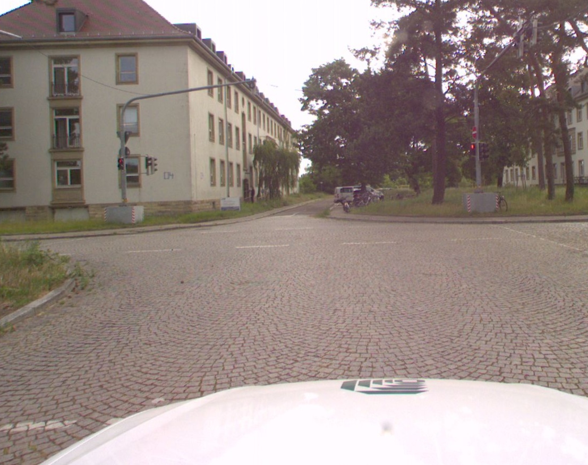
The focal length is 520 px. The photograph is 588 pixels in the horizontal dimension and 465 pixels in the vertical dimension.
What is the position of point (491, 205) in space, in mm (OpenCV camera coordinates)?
(9293, -1214, 22977)

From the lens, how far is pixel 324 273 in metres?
9.21

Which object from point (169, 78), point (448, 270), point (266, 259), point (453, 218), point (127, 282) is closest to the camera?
point (448, 270)

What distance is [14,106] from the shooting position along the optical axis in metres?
37.6

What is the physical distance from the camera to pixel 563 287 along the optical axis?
7079mm

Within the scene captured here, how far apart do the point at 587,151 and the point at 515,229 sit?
52.4 meters

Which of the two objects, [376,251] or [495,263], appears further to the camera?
[376,251]

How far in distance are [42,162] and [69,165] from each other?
2.76 m

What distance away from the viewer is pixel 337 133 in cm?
4131

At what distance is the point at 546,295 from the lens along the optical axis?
21.5 ft

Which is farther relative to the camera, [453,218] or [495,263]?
[453,218]

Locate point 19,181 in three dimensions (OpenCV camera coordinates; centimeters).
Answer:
(-1796, -356, 3794)

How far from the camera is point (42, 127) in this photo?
3747 centimetres

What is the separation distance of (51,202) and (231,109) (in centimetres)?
1719

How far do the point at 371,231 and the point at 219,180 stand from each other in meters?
27.6

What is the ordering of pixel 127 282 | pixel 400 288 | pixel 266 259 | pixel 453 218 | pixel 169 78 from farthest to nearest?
pixel 169 78 > pixel 453 218 > pixel 266 259 > pixel 127 282 > pixel 400 288

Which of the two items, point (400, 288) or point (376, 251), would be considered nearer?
point (400, 288)

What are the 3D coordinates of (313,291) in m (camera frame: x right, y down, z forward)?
(0.35, 0.84, 7.75)

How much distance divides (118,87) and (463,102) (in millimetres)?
23538

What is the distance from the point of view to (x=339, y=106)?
141 feet

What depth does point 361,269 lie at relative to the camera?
9.56 metres

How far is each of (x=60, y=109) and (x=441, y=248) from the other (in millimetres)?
32994

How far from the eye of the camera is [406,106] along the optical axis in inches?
1055
